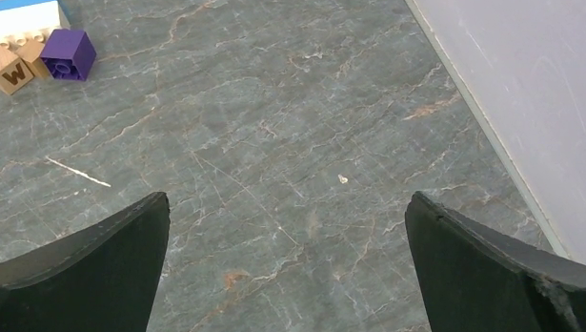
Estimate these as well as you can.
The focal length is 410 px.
Prompt: How far would I have to move to get from the spot at (574, 247) to the spot at (320, 51) in a straight line?
[1] 300 millimeters
[2] 145 millimeters
[3] 620 millimeters
[4] 70 millimeters
Response: 1

Prompt: Compute the depth of the spot at (574, 247) in camera coordinates.
[1] 718 millimeters
[2] 356 millimeters
Response: 2

Prompt: Could you estimate how far the spot at (497, 213) is from the camera?
[1] 77 millimeters
[2] 354 millimeters
[3] 165 millimeters
[4] 36 millimeters
Response: 2

Prompt: Is the distance from the camera to the spot at (388, 68) greater than the distance to the spot at (114, 331)?
[1] No
[2] Yes
Response: 2

Prompt: Which of these is closer to the viewer: the spot at (320, 51) or the spot at (89, 166)?
[1] the spot at (89, 166)
[2] the spot at (320, 51)
Response: 1

